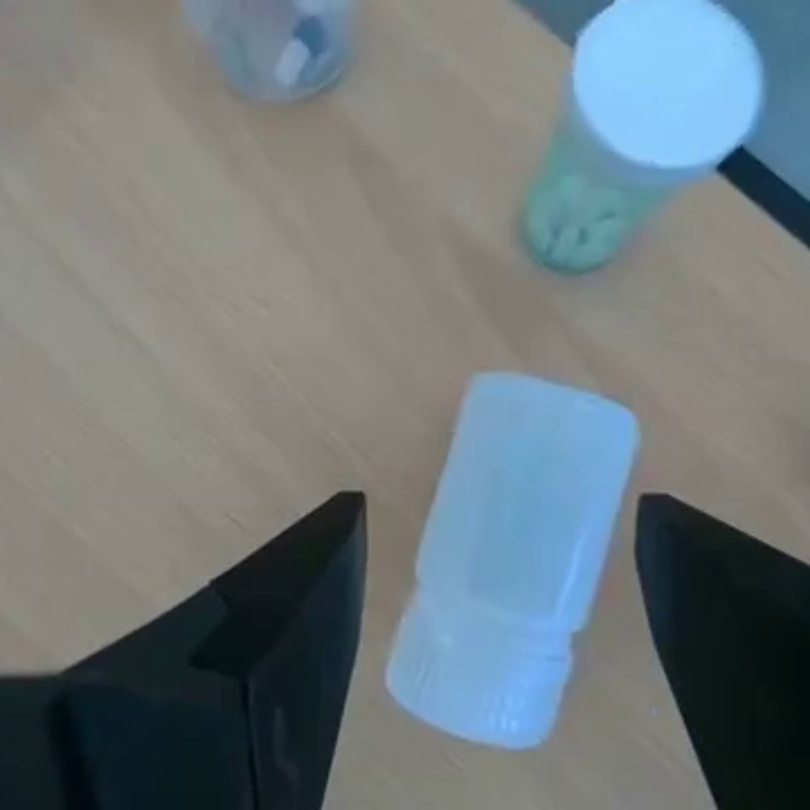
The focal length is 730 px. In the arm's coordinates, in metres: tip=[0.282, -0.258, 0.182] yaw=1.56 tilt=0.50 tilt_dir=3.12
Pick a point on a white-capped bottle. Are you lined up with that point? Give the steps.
White-capped bottle: pixel (507, 572)
Where the gripper would land: (491, 524)
Error right in the picture ≈ 0.003 m
Error up in the picture ≈ -0.008 m
Picture right, in the arm's axes = (cos(yaw), sin(yaw)) = (cos(1.56), sin(1.56)) = (0.011, 1.000)
Picture up, in the arm's axes = (-sin(yaw), cos(yaw)) = (-1.000, 0.011)
Move = error right × picture right + error up × picture up = 0.003 × (0.011, 1.000) + (-0.008) × (-1.000, 0.011) = (0.008, 0.003) m
Target = tip + move = (0.282, -0.258) + (0.008, 0.003) = (0.290, -0.255) m
Length of the move = √(0.008² + 0.003²) = 0.009 m
Lined up (within 0.02 m)? 0.009 < 0.02, so yes
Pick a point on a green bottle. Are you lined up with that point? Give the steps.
Green bottle: pixel (628, 124)
Where the gripper would land: (491, 524)
Error right in the picture ≈ 0.016 m
Error up in the picture ≈ 0.054 m
Picture right, in the arm's axes = (cos(yaw), sin(yaw)) = (cos(1.56), sin(1.56)) = (0.011, 1.000)
Picture up, in the arm's axes = (-sin(yaw), cos(yaw)) = (-1.000, 0.011)
Move = error right × picture right + error up × picture up = 0.016 × (0.011, 1.000) + 0.054 × (-1.000, 0.011) = (-0.054, 0.017) m
Target = tip + move = (0.282, -0.258) + (-0.054, 0.017) = (0.228, -0.241) m
Length of the move = √((-0.054)² + 0.017²) = 0.057 m
Lined up (within 0.02 m)? 0.057 ≥ 0.02, so no
